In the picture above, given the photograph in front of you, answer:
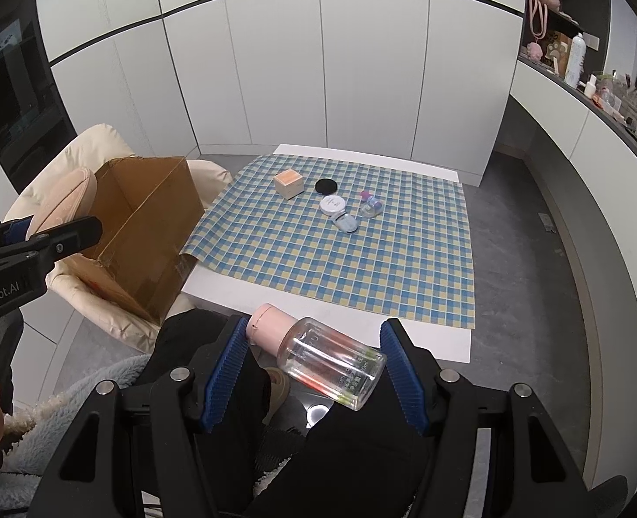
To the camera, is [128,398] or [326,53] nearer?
[128,398]

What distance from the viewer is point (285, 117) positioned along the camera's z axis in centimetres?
135.6

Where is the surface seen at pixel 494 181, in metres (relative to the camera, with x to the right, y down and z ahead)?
(1.146, -0.496, 1.438)

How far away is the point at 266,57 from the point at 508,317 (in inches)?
64.65

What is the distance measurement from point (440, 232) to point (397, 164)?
0.270m

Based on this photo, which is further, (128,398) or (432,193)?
(432,193)

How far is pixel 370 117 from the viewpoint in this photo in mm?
1248

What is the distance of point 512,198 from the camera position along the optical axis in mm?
1340

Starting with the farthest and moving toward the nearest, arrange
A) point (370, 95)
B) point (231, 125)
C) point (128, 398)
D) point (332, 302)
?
point (231, 125), point (370, 95), point (332, 302), point (128, 398)

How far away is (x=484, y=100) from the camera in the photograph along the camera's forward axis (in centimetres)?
98.2

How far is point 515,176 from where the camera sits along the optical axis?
1487 mm

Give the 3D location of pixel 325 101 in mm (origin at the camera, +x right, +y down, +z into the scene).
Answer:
(42, -808, 1227)

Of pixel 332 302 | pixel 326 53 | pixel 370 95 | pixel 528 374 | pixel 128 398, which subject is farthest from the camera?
pixel 370 95

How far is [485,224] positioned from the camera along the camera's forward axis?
1.216 meters

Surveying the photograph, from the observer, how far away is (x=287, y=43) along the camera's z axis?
989 millimetres

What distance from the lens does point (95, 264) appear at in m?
0.326

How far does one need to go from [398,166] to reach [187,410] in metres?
0.769

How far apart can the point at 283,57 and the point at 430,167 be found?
94.1cm

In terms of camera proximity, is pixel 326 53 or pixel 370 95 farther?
pixel 370 95

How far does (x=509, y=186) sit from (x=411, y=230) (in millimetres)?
1414

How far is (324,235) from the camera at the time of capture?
1.871 feet

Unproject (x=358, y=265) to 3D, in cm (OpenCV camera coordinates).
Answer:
(7.7, 1.2, 52.1)

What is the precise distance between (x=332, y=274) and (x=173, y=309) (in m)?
0.352
